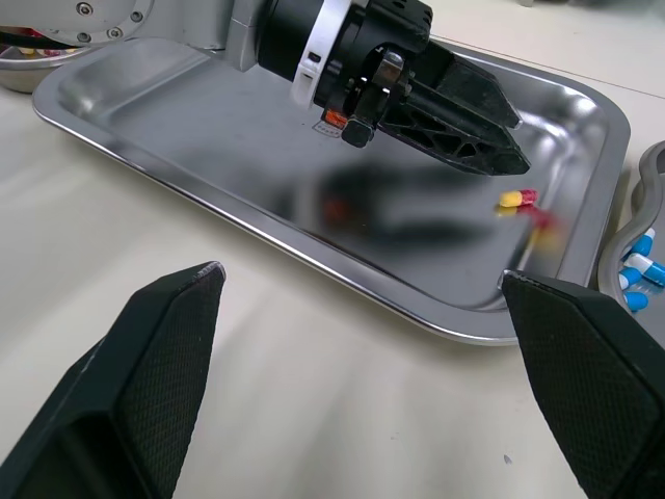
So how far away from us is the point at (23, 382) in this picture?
14.9 centimetres.
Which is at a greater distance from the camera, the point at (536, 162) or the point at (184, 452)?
The point at (536, 162).
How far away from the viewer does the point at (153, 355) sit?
6.3 centimetres.
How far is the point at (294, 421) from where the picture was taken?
14.3 centimetres.
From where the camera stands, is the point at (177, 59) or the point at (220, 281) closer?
The point at (220, 281).
